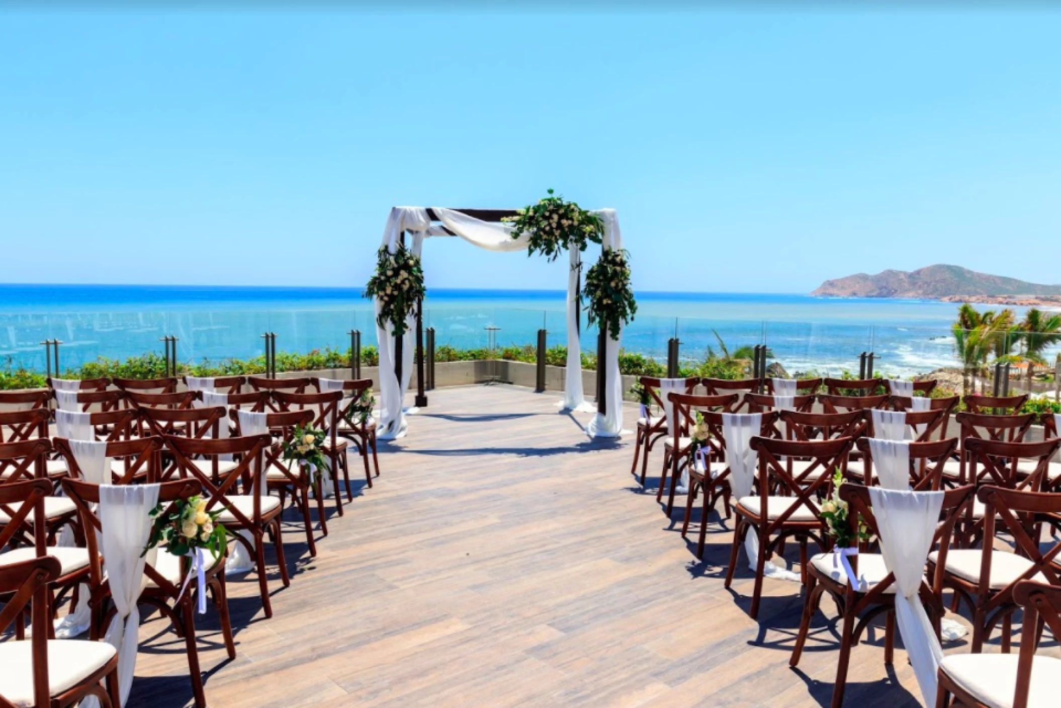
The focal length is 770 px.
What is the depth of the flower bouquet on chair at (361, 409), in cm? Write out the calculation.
Edges: (366, 388), (366, 425)
Physical size ≈ 31.8 cm
Size in pixels = 425 − 388 = 37 px
Depth = focal length × physical size / size in pixels = 770 × 31.8 / 37 = 661.8 cm
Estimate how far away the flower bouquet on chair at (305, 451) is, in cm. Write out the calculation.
Edges: (286, 440), (327, 469)
Physical size ≈ 32.0 cm
Size in pixels = √((327 − 286)² + (469 − 440)²) = 50 px
Depth = focal length × physical size / size in pixels = 770 × 32.0 / 50 = 492.8 cm
